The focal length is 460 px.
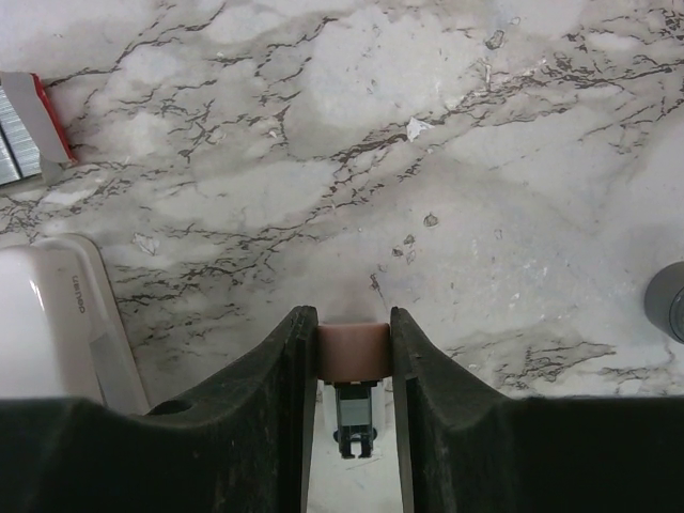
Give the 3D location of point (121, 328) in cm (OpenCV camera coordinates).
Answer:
(-9.6, 3.2, 20.9)

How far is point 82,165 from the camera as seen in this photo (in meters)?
0.196

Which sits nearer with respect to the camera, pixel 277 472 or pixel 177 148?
pixel 277 472

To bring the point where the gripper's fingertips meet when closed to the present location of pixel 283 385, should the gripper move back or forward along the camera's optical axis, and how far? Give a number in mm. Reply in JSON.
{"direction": "back", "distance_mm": 58}

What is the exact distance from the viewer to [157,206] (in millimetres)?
198

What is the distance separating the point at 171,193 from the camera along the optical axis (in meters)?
0.196

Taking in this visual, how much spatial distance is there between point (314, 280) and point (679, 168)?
15.5 centimetres

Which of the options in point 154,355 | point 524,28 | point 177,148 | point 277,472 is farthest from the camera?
point 154,355

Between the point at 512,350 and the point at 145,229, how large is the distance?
16.7 centimetres

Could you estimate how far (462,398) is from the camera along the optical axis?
0.247 feet

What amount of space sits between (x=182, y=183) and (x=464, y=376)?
0.487ft

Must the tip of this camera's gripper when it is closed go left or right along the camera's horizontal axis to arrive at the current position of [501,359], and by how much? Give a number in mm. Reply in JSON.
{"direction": "right", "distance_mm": 67}

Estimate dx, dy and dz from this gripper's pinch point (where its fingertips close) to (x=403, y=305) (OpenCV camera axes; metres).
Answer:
(0.023, 0.001, 0.051)

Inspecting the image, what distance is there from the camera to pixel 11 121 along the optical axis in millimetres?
187

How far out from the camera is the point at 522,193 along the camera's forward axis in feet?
0.604

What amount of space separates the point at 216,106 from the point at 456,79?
0.309ft

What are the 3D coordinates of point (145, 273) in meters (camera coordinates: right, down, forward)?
(-0.085, 0.007, 0.206)

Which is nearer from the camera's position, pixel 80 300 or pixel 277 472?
pixel 277 472

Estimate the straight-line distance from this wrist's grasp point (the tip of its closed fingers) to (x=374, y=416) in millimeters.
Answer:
68

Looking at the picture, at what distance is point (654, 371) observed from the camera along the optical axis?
0.650ft

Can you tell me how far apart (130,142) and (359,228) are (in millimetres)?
99

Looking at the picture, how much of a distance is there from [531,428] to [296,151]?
168 millimetres

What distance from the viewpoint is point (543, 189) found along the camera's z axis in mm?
183

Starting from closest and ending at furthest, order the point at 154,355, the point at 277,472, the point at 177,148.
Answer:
1. the point at 277,472
2. the point at 177,148
3. the point at 154,355

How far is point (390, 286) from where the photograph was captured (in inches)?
7.80

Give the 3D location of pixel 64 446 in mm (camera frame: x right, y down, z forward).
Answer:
(-19, 13, 33)

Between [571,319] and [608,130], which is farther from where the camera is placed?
[571,319]
